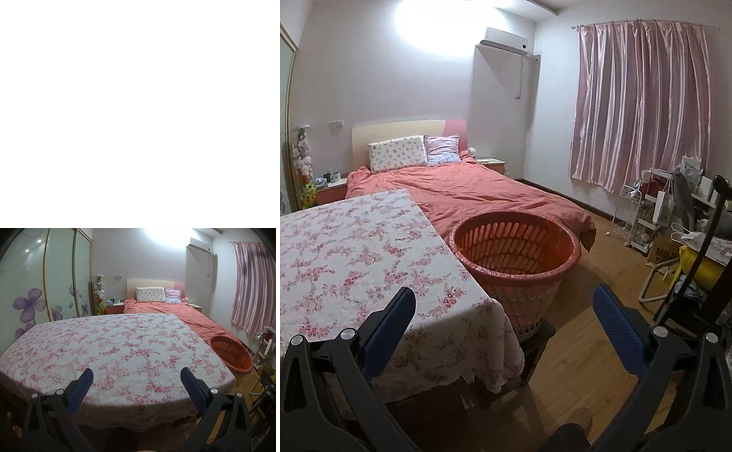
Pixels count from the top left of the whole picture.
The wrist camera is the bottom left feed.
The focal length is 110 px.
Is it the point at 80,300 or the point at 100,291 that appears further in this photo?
the point at 100,291

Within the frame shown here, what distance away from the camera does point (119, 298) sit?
2.430m

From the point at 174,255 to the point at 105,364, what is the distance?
2.966 metres

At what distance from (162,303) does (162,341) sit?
1973mm

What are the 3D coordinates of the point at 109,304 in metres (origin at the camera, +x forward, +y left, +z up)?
(2.169, 0.616, 0.777)

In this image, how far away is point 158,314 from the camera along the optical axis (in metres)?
0.664

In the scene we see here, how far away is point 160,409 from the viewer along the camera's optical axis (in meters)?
0.183

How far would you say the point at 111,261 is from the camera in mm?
1938

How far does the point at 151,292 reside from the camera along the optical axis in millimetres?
2213

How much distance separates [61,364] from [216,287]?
366.2 centimetres

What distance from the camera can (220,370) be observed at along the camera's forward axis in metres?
0.238

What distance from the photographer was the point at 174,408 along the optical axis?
0.187 m

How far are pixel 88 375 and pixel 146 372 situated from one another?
17.2 cm

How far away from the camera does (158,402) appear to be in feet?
0.594

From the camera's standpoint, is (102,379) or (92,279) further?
(92,279)

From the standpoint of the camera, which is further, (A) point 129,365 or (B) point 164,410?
(A) point 129,365

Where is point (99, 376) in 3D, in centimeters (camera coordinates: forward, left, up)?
(23.5, 9.3, -8.8)
